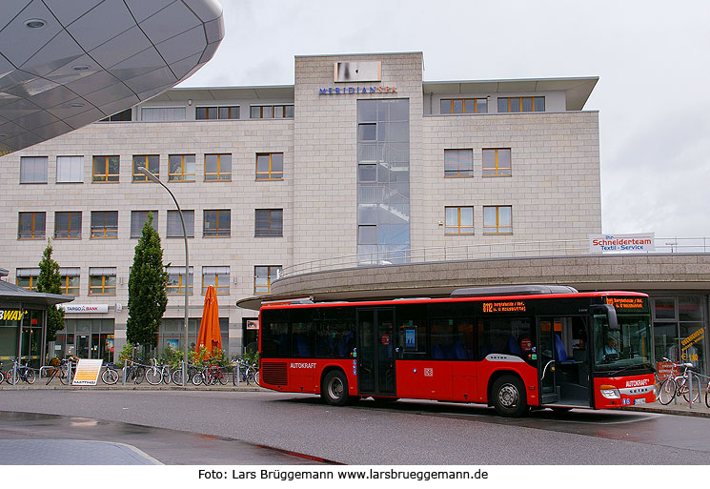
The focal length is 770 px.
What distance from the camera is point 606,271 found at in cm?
2473

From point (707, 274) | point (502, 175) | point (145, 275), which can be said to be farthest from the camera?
point (502, 175)

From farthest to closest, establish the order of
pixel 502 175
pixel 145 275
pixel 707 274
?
pixel 502 175
pixel 145 275
pixel 707 274

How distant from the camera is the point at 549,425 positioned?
14828 millimetres

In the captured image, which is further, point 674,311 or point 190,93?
point 190,93

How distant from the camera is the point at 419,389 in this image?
711 inches

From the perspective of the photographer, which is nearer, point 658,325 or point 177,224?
point 658,325

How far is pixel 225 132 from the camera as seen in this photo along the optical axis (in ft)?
154

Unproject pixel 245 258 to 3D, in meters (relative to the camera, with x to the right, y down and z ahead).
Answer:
(-6.58, 0.86, 46.09)

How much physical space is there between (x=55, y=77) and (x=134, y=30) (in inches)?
85.2

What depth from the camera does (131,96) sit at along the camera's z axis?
42.0 feet

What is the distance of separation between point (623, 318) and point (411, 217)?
28.9 metres

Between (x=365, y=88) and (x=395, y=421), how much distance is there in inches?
1296

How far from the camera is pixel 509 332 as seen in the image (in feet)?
55.0

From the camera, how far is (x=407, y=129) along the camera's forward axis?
45.4m

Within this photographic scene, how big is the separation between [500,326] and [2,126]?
10774 millimetres

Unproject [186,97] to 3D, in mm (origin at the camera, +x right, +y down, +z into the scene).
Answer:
(-10817, -9411, 49250)

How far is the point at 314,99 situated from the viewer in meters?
46.2

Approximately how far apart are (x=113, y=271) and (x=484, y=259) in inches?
1091

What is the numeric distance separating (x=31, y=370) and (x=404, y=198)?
23.0 m

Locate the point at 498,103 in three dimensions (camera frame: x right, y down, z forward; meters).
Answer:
(8.88, -8.71, 47.41)

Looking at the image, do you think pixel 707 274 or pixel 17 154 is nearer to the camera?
pixel 707 274

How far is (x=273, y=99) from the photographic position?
49.2 metres
